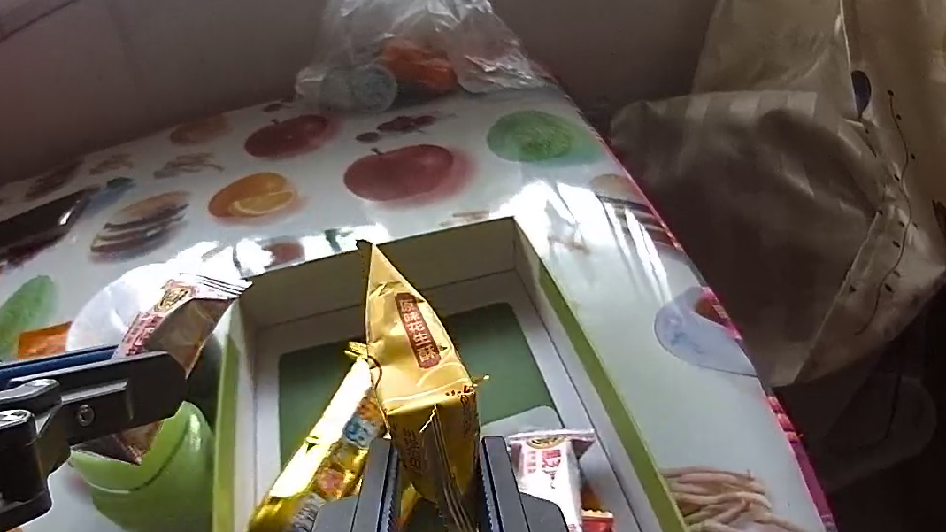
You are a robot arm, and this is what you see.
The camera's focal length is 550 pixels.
(1) Relative to the photo, should the green container at (159, 499) be pushed down or up so it arrives at the yellow snack packet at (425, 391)?
Solution: Up
(2) In camera depth, does carrying the green container at (159, 499) to the yellow snack packet take it farther from the lens or closer to the lens?
Solution: Closer
(3) left or right: which way does the green container at (159, 499) go to reach the yellow snack packet?
Solution: Right
